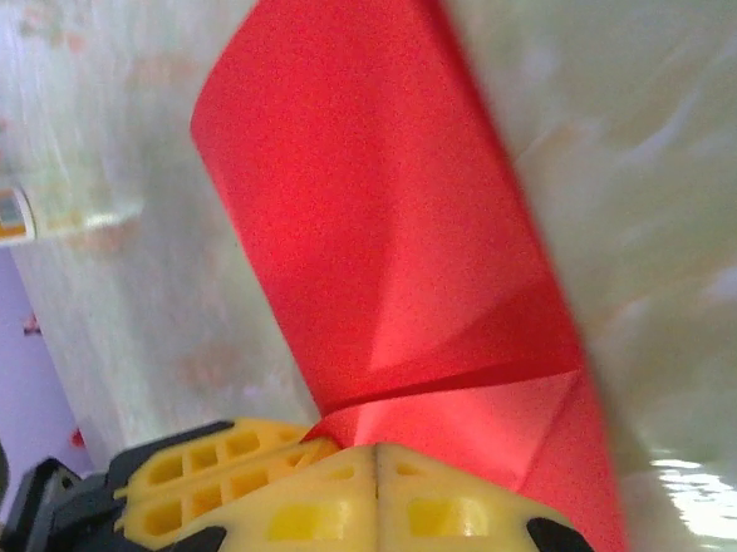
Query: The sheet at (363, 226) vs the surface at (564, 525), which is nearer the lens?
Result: The surface at (564, 525)
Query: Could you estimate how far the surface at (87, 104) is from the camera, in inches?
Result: 10.1 in
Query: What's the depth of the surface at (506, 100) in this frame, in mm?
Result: 89 mm
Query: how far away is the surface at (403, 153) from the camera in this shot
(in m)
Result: 0.108 m
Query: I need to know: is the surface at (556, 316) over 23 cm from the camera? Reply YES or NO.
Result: NO
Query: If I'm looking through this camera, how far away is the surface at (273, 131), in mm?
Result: 137 mm
